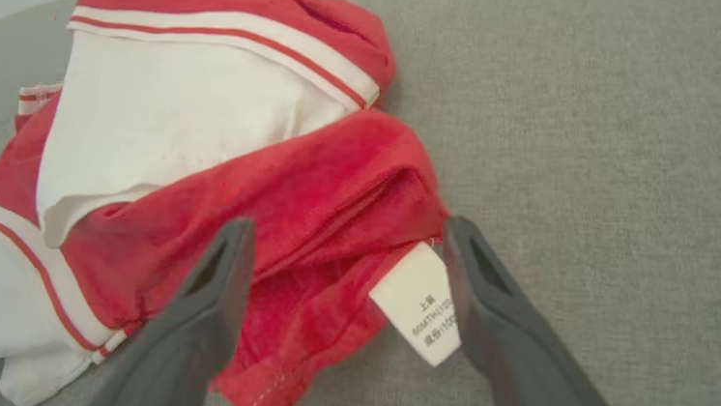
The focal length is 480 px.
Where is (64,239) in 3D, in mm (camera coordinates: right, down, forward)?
(-110, 13, 174)

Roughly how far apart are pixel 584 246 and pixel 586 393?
11.1 cm

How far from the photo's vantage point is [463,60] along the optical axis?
0.244 m

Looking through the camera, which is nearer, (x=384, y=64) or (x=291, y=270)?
(x=291, y=270)

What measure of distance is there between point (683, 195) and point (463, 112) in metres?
0.097

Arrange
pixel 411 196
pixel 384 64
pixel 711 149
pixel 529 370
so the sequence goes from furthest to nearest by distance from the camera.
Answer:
pixel 384 64
pixel 711 149
pixel 411 196
pixel 529 370

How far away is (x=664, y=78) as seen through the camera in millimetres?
204

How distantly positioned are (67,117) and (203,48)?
65 millimetres

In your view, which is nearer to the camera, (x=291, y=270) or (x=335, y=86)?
(x=291, y=270)

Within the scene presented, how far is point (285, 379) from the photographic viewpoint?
0.455 feet

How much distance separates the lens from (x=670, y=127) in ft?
0.616

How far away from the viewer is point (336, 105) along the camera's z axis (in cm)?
20.2

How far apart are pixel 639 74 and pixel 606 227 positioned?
8.7 centimetres

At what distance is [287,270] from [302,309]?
1.6 cm

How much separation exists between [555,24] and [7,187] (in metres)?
0.301

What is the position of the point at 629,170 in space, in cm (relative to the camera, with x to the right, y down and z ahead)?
(10.5, -1.3, 18.0)

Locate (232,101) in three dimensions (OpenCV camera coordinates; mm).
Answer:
(-53, -42, 195)

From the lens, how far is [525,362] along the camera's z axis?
0.236 feet

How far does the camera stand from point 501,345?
7.6 cm

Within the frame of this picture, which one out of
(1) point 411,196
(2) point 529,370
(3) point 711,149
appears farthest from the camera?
(3) point 711,149

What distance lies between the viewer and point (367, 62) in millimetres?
209

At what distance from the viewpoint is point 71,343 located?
0.193 metres

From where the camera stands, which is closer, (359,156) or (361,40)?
(359,156)
